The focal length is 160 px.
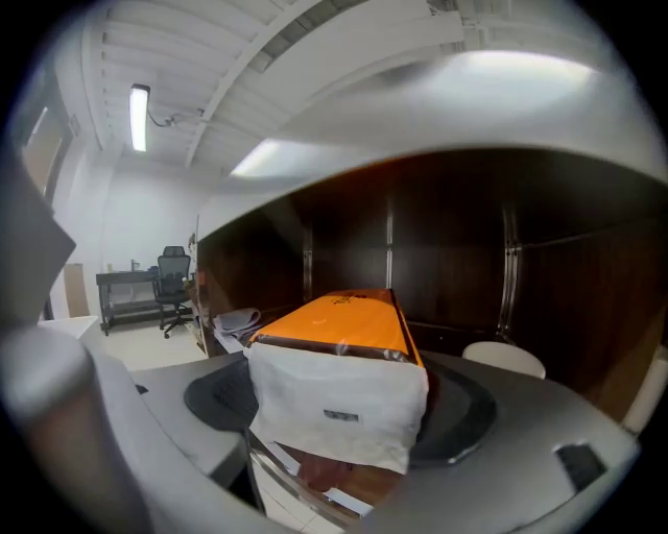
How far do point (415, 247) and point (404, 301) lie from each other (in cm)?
16.8

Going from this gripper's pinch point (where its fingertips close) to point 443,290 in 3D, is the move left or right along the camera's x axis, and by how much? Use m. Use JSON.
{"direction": "right", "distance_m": 0.307}

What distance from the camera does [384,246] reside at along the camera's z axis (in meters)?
0.49

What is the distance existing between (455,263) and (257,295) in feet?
2.05

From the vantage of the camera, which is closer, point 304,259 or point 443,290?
point 443,290

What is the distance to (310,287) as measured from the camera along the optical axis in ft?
2.28

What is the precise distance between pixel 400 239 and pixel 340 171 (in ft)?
1.42

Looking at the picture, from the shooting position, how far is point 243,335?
31.8cm

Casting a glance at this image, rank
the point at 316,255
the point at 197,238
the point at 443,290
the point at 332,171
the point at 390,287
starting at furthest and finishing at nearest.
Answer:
1. the point at 316,255
2. the point at 390,287
3. the point at 443,290
4. the point at 197,238
5. the point at 332,171

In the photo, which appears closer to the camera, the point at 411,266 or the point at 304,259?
the point at 411,266

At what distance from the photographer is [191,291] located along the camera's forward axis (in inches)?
16.65

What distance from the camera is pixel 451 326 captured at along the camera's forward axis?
37.0 centimetres

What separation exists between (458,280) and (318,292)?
0.51m

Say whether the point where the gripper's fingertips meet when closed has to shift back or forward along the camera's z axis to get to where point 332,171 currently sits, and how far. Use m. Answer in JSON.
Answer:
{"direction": "back", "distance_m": 0.030}

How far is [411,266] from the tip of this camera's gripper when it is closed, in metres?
0.41

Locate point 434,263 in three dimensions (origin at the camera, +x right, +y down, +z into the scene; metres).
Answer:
(0.280, -0.016, 0.401)

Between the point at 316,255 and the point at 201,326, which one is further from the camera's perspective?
the point at 316,255

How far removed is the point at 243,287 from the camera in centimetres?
46.9

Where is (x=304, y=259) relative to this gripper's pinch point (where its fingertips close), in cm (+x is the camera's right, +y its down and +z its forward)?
(-13.2, -9.7, 58.1)

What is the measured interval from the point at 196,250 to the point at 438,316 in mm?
693

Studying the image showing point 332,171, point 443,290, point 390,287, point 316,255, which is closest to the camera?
point 332,171

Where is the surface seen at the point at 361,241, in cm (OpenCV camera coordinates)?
(9.1, -9.6, 53.8)

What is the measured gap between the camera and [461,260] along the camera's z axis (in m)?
0.36

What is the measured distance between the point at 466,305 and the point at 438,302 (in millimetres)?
76

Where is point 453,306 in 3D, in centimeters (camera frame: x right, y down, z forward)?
(32.7, 10.3, 37.0)

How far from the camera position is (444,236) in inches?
15.04

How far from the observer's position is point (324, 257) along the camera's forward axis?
2.114ft
